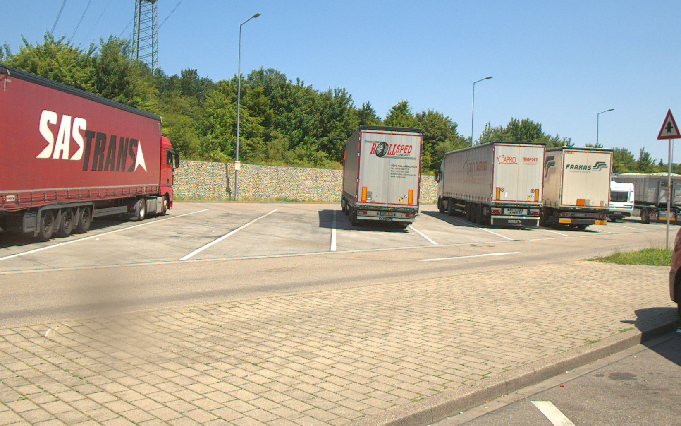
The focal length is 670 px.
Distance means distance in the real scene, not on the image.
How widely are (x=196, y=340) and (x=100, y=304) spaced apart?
120 inches

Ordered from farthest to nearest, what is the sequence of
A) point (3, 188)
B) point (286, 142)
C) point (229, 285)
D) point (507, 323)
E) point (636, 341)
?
point (286, 142), point (3, 188), point (229, 285), point (507, 323), point (636, 341)

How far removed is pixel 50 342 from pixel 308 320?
8.68ft

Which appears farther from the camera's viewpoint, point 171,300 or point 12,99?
point 12,99

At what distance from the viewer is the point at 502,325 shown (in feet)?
24.4

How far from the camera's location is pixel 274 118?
56784 mm

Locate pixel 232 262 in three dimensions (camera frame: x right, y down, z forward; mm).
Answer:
(-2416, 1060, 15004)

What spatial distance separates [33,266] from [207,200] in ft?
109

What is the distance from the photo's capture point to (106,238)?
19.2 m

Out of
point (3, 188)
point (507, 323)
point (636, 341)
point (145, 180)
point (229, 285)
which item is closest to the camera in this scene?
point (636, 341)

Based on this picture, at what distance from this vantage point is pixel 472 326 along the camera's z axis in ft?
24.3

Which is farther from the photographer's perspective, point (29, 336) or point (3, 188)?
point (3, 188)

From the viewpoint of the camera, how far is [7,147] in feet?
49.7

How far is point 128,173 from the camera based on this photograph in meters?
24.0

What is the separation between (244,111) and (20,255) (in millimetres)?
39387

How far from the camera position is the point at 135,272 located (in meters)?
12.8

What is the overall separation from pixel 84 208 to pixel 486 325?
15.5 meters

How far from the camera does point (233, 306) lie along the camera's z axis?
8077 mm

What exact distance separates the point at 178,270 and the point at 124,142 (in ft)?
37.8

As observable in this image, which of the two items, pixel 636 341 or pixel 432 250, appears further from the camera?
pixel 432 250

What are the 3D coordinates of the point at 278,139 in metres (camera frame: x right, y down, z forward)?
(-5.00, -5.68, 53.93)

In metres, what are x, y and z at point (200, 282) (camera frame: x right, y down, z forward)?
(-2.40, 1.13, 11.50)

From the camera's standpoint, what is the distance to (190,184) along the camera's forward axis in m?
46.0
